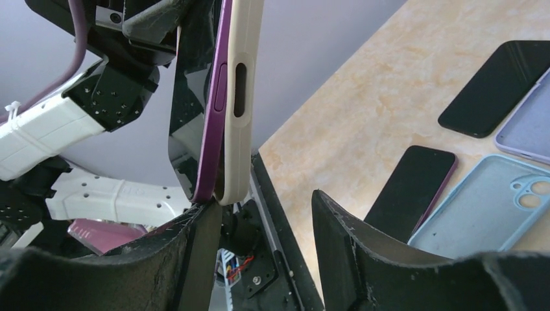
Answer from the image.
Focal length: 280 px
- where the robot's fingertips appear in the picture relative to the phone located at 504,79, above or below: below
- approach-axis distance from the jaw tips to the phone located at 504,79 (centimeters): 22.5
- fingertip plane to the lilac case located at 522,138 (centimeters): 13.4
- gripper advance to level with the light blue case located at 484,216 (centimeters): 6.1
